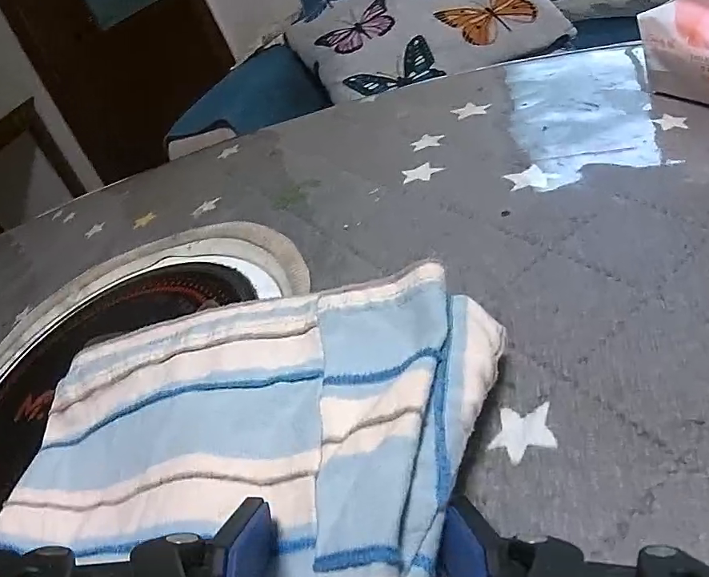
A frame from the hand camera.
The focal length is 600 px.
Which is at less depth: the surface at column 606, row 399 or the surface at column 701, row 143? the surface at column 606, row 399
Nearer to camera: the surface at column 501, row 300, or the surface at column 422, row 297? the surface at column 422, row 297
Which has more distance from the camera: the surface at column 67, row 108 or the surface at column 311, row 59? the surface at column 67, row 108
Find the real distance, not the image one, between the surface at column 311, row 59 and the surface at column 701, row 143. 137.8 cm
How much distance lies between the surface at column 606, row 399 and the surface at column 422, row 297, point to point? 6.9 cm
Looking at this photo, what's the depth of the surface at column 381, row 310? 20.1 cm
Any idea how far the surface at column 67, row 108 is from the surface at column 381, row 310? 256.3 cm
